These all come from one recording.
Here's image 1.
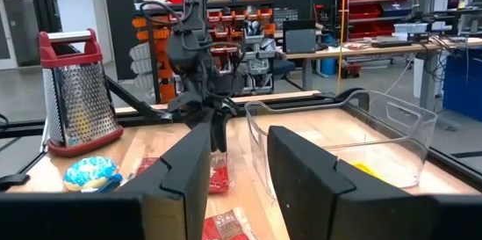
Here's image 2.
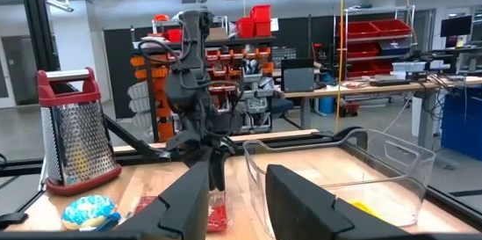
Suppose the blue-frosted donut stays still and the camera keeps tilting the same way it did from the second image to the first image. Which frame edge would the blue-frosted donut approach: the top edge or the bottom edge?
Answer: The top edge
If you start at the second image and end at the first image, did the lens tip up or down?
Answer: Down
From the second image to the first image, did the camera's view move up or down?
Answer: Down
